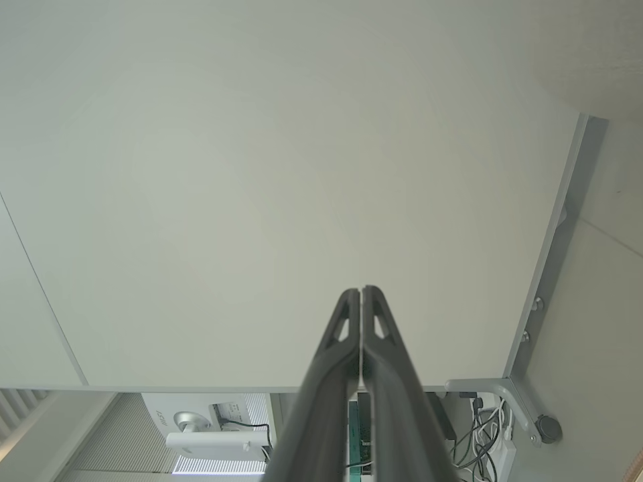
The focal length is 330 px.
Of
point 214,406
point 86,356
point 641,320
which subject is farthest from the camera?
point 214,406

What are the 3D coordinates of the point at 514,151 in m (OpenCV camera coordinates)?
(0.365, -0.170, 0.587)

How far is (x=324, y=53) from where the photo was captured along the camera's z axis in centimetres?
54.6

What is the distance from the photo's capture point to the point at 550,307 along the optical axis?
2.383ft

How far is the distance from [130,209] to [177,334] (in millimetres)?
302

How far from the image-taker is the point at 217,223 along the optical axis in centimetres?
67.0

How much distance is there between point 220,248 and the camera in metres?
0.69

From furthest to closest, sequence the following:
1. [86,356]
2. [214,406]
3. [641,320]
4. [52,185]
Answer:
[214,406]
[86,356]
[52,185]
[641,320]

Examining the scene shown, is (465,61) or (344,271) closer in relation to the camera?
(465,61)

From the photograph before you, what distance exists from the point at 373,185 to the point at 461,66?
10.04 inches

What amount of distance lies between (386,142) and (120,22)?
0.47 metres

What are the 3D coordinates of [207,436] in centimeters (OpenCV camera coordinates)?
(-38.3, 66.3, 115.0)

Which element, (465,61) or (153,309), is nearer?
(465,61)

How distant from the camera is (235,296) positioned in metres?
0.74

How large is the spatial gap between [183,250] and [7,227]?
1.075ft

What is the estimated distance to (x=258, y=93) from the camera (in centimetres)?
57.6

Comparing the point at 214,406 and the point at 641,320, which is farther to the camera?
the point at 214,406

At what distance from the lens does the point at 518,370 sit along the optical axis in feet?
2.64

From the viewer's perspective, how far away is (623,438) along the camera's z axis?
1.737ft

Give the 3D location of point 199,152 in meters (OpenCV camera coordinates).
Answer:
(-0.218, -0.160, 0.616)

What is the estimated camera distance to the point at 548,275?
0.69 metres

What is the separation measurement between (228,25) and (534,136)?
56.9cm

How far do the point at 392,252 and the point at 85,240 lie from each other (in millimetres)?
616
